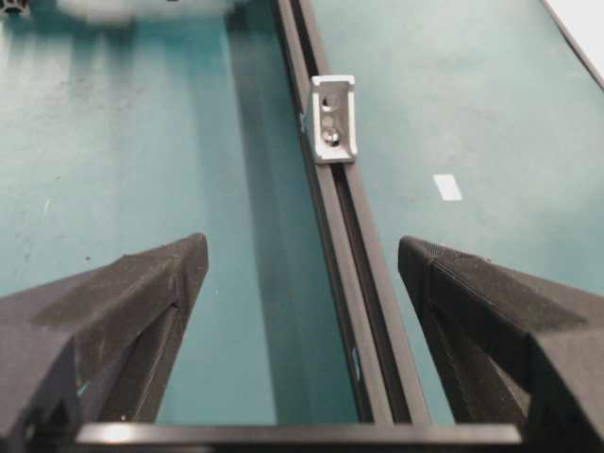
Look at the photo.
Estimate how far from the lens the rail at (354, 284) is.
0.227 metres
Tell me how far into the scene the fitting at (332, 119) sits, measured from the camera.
0.278 metres
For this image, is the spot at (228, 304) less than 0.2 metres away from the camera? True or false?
false
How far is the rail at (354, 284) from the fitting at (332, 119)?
0.088 metres
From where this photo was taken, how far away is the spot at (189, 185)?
0.298 metres
